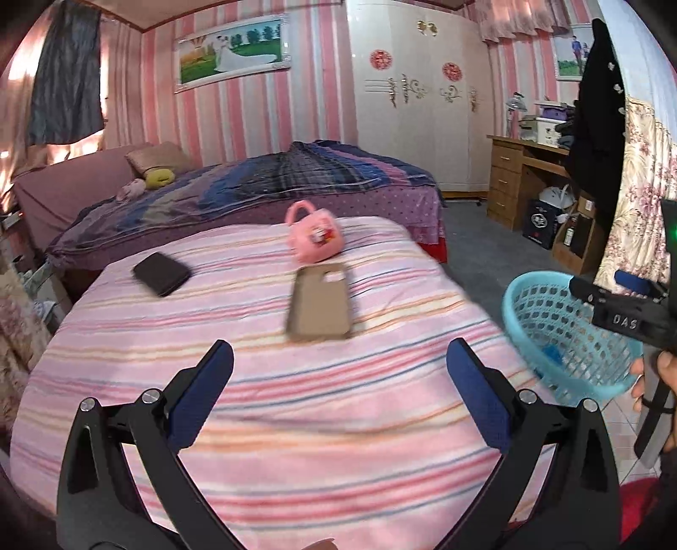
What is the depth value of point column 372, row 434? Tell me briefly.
It's roughly 0.18 m from the lens.
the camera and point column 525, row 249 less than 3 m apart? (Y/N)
Y
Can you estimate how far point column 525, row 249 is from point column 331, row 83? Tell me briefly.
Roughly 2.46 m in a straight line.
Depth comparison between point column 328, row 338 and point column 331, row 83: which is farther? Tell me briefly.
That would be point column 331, row 83.
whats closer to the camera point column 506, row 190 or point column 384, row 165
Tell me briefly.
It looks like point column 384, row 165 is nearer.
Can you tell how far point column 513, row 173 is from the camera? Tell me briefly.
Roughly 1.59 m from the viewpoint.
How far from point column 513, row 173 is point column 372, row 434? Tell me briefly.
They're about 2.13 m apart.
